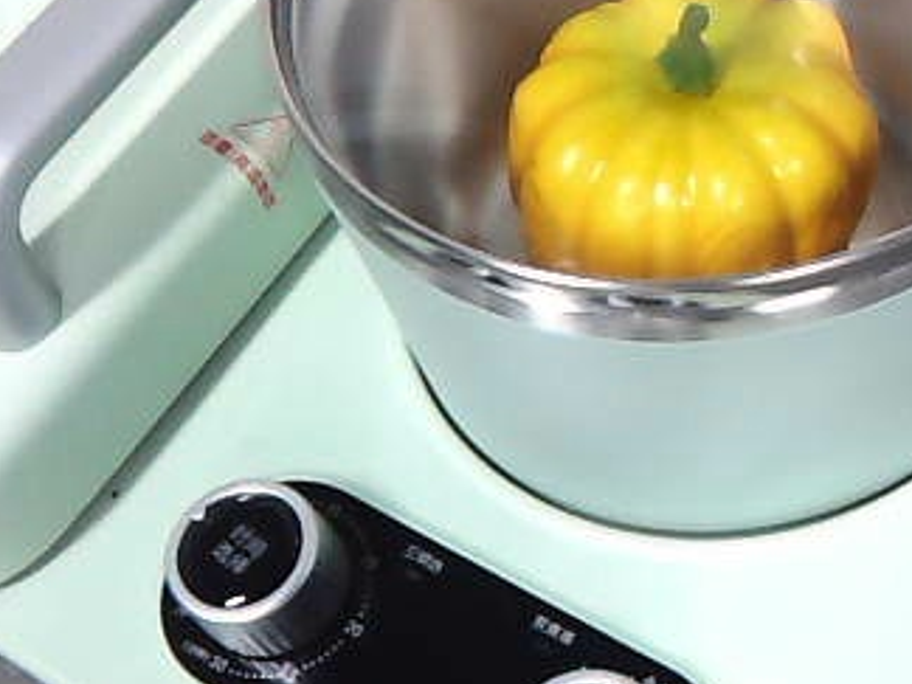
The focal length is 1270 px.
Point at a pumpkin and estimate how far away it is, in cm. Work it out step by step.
Location: (696, 116)
Endpoints: (510, 125), (876, 125)
Size in the image = 876 - 510 = 366 px
Actual size ≈ 7.7 cm
Depth = focal length × actual size / size in the image = 1270 × 7.7 / 366 = 26.7 cm
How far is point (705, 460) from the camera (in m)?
0.243
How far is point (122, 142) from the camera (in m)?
0.289
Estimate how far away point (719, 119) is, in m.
0.257
